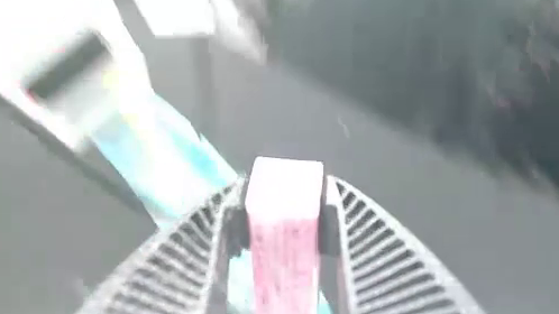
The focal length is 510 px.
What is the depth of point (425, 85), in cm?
84.4
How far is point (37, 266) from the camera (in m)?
0.393
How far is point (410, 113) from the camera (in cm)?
88.0
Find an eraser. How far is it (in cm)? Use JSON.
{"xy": [284, 287], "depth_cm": 13.1}
